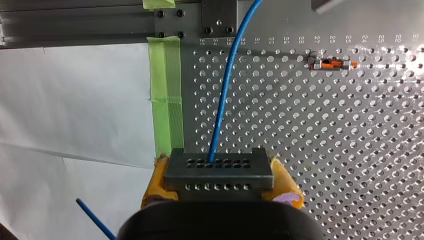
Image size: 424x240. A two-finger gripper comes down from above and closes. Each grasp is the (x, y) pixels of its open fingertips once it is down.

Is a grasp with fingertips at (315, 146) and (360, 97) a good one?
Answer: No

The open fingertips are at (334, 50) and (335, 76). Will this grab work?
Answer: Yes

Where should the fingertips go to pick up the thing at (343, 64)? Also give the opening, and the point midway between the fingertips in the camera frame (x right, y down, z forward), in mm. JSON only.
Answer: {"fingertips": [[334, 79], [337, 46]], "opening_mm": 29, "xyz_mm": [115, -61, 282]}

